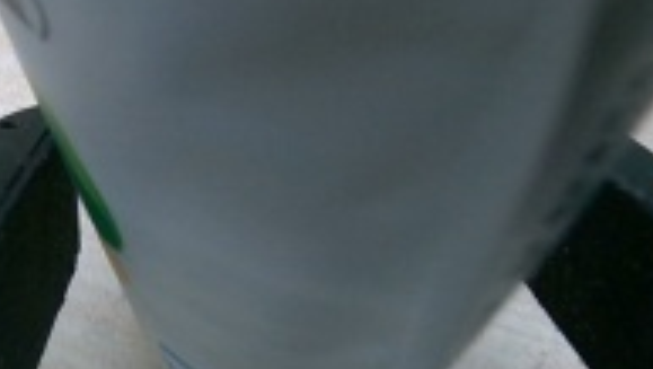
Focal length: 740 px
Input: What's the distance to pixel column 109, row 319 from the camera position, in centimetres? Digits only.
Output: 12.6
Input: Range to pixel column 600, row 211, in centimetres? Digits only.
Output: 8.3
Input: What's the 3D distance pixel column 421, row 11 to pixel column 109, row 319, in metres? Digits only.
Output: 0.102
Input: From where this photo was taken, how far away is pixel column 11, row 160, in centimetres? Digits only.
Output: 7.6
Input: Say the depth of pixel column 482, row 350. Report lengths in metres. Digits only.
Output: 0.133
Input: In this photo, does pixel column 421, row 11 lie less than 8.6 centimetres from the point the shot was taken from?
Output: Yes
